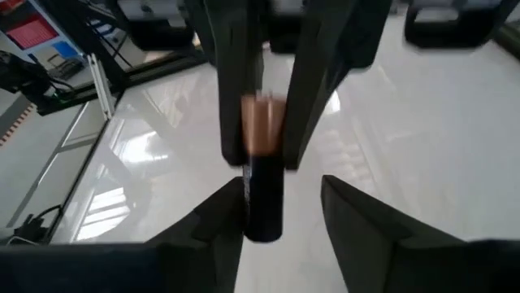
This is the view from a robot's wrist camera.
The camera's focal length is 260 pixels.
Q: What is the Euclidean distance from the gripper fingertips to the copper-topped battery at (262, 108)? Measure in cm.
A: Roughly 4.4 cm.
